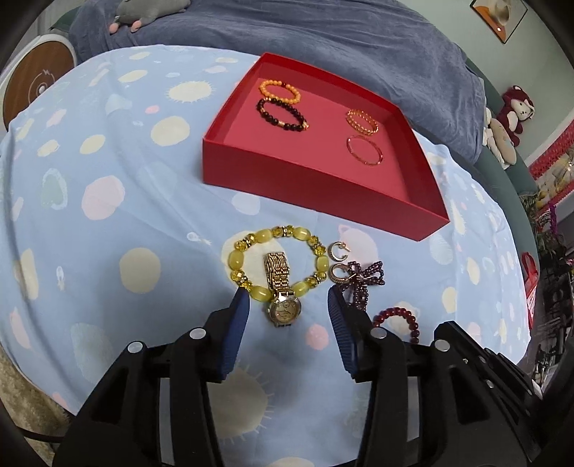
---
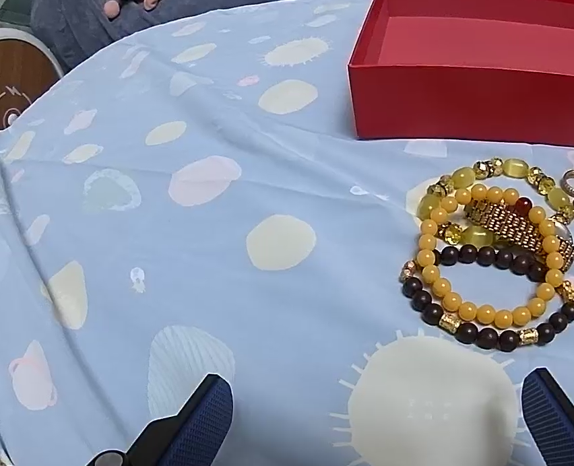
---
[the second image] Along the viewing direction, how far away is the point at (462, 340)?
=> 5.5 inches
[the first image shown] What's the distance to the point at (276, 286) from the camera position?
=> 6.0 inches
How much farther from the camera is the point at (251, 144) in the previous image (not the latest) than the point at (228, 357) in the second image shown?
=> 2.1 inches
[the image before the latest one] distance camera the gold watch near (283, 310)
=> 5.7 inches
